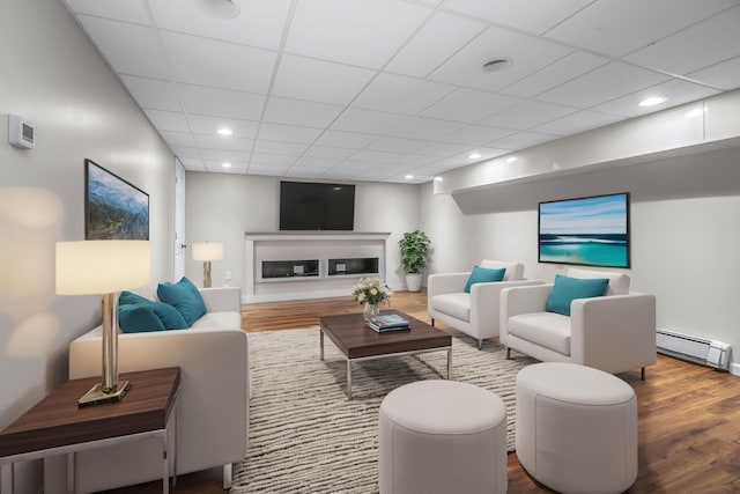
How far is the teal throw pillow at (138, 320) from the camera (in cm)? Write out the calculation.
Edge pixels: (119, 325), (162, 323)
True span ≈ 23.2 cm
Span in the image = √((162 − 119)² + (325 − 323)²) = 43 px
Focal length ≈ 350 px
Distance = focal length × true span ÷ span in the image = 350 × 23.2 ÷ 43 = 188.8 cm
